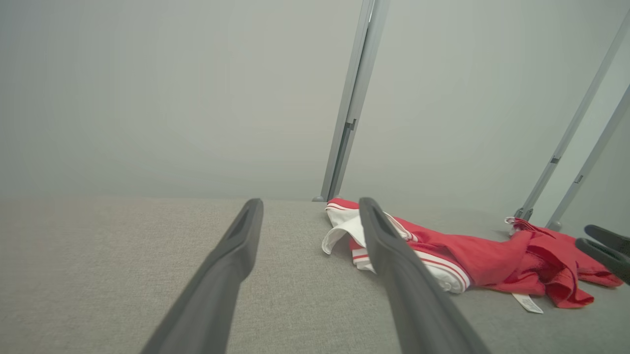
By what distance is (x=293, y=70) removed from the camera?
61.2 centimetres

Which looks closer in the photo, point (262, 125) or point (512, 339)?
point (512, 339)

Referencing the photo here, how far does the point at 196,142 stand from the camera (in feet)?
2.04

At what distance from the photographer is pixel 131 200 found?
37.9cm

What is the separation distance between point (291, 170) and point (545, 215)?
121.0cm

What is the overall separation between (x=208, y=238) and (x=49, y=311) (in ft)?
0.51

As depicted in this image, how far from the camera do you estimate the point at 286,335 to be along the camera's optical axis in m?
0.21

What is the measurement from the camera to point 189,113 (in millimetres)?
586

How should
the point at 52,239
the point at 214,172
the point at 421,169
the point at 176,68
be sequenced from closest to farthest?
the point at 52,239
the point at 176,68
the point at 214,172
the point at 421,169

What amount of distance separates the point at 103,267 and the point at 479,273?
1.389 feet

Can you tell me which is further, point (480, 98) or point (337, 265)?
point (480, 98)

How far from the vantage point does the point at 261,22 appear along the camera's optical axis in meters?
0.55

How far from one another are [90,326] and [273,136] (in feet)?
1.81

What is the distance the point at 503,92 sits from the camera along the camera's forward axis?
0.81 metres

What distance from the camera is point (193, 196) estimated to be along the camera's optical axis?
0.67 m

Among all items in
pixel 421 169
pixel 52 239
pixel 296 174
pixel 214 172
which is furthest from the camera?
pixel 421 169

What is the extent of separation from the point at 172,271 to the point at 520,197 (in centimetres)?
138.7

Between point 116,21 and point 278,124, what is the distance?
15.64 inches

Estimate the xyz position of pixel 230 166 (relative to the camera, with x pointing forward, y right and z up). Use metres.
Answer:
(0.672, -0.235, 0.063)

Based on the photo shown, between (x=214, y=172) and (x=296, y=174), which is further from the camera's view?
(x=296, y=174)

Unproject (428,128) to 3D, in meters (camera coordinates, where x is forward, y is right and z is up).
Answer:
(0.806, 0.379, 0.204)

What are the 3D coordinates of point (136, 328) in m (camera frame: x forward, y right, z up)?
(0.195, -0.148, -0.115)

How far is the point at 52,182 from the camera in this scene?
0.56 metres
